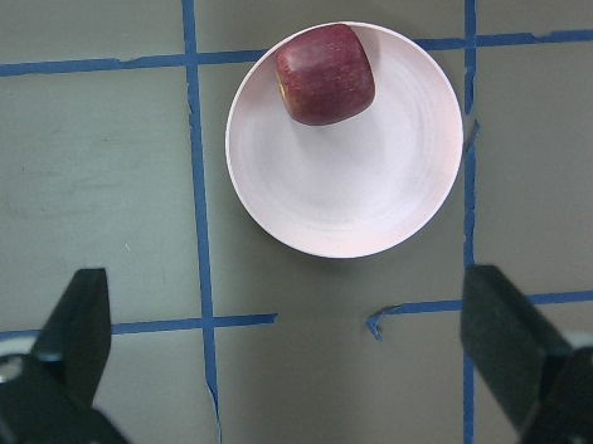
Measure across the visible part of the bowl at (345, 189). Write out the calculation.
True size ≈ 19.6 cm
Opposite edges: (225, 139), (462, 139)
Apparent size = 462 - 225 = 237 px
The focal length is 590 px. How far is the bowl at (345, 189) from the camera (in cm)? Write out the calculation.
Distance from the camera = focal length · true size / apparent size = 590 · 19.6 / 237 = 48.8 cm
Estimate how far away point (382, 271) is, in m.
0.53
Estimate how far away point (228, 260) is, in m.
0.53
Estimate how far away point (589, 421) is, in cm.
8.1
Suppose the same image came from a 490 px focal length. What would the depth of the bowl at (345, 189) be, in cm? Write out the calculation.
Distance from the camera = focal length · true size / apparent size = 490 · 19.6 / 237 = 40.5 cm
